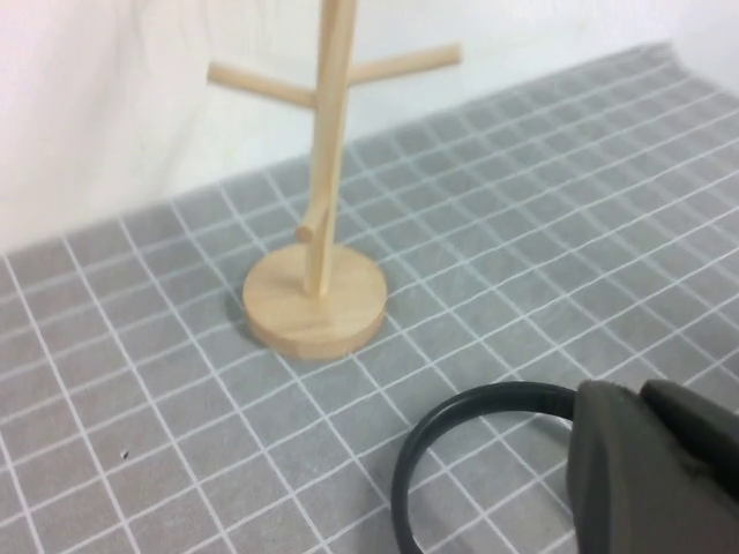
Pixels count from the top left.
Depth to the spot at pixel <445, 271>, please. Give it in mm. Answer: 580 mm or so.
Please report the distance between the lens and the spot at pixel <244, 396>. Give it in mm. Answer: Roughly 491 mm from the viewpoint.
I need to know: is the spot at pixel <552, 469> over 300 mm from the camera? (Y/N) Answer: Y
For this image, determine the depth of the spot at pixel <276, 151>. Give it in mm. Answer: Around 679 mm.
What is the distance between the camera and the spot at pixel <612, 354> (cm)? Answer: 50.9 cm, roughly.
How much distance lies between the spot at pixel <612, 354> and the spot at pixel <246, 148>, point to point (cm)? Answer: The distance is about 37.3 cm.
